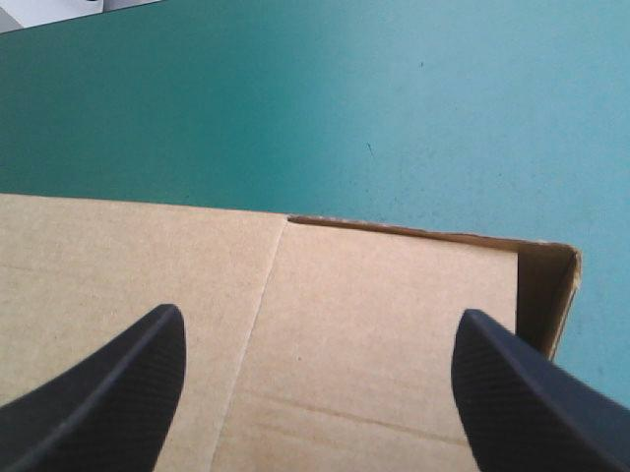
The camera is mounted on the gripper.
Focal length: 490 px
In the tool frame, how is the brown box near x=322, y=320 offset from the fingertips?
right 0.2 centimetres / down 2.3 centimetres / forward 4.5 centimetres

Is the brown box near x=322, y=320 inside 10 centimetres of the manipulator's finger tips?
yes

